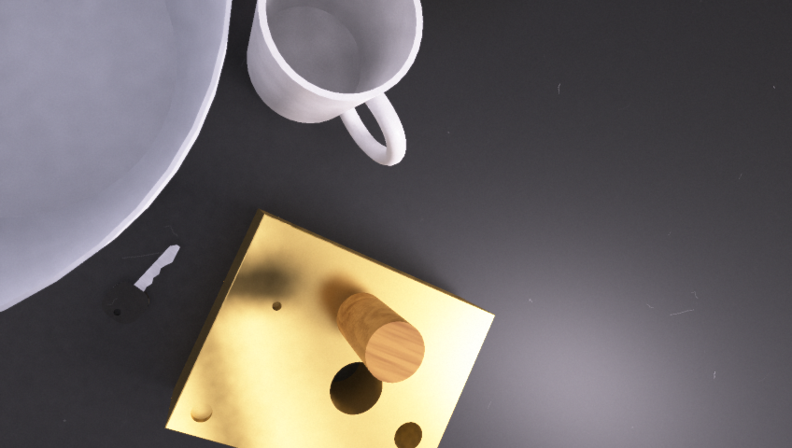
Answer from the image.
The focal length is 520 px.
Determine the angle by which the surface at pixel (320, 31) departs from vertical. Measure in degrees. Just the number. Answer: 90
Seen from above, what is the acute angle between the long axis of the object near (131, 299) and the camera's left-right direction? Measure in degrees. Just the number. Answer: 47
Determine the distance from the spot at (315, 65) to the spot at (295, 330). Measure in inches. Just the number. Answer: 6.3
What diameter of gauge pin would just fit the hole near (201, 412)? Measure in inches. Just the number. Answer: 0.4
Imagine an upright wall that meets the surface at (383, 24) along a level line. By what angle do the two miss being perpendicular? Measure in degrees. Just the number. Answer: 90
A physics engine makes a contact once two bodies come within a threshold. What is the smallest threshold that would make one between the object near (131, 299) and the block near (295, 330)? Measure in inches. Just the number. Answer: 1.2
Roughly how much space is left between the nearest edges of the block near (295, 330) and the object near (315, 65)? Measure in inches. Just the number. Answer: 2.0
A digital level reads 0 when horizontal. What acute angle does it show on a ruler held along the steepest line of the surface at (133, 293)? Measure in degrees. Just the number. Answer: 0
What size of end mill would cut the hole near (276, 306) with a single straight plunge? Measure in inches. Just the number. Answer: 0.2
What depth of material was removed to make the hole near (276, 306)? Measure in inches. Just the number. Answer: 0.3
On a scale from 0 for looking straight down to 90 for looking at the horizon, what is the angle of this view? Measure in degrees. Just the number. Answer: 19
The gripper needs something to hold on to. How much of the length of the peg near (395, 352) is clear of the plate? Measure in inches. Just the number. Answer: 2.4
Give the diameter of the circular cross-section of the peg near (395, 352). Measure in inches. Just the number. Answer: 1.1
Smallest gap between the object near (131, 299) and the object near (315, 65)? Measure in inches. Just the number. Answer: 3.8
